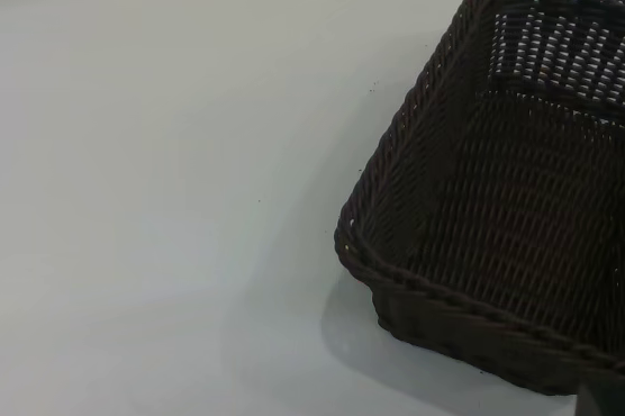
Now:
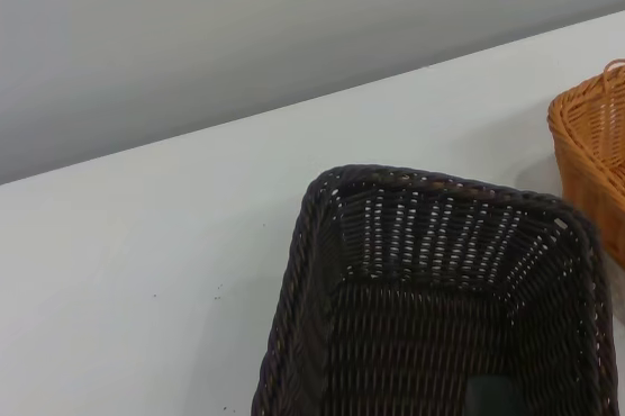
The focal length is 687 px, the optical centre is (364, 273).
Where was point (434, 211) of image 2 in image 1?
[593, 28]
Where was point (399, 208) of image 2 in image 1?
[560, 20]
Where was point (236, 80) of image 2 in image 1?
out of view
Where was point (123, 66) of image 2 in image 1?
out of view
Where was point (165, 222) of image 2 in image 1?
[341, 25]
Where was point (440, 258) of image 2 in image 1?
[587, 83]
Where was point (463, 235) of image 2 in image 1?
[615, 59]
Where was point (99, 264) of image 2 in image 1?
[280, 46]
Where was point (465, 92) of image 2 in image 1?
out of view
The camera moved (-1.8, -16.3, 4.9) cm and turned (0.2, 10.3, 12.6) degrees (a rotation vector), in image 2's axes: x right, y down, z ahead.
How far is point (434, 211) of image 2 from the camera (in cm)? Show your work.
Same point in image 1: (593, 28)
Lens distortion: small
Without the rotation = (593, 28) rotated by (-0.2, -10.3, -12.6) degrees = (407, 10)
Shift in y = 10 − 211 = -201 px
Pixels from centre = 10 − 273 = -263 px
Depth = (focal length × move down − pixels from centre × move ahead) ÷ shift = (687 × (-16.3) − (-263) × 4.9) ÷ (-201) = (-11198.1 − (-1288.7)) ÷ (-201) = -9909.4 ÷ (-201) = 49.3 cm
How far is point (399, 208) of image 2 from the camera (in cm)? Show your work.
Same point in image 1: (560, 20)
Lens distortion: small
Without the rotation = (560, 20) rotated by (-0.2, -10.3, -12.6) degrees = (375, 7)
Shift in y = 7 − 208 = -201 px
Pixels from centre = 7 − 273 = -266 px
Depth = (focal length × move down − pixels from centre × move ahead) ÷ shift = (687 × (-16.3) − (-266) × 4.9) ÷ (-201) = (-11198.1 − (-1303.4)) ÷ (-201) = -9894.7 ÷ (-201) = 49.2 cm
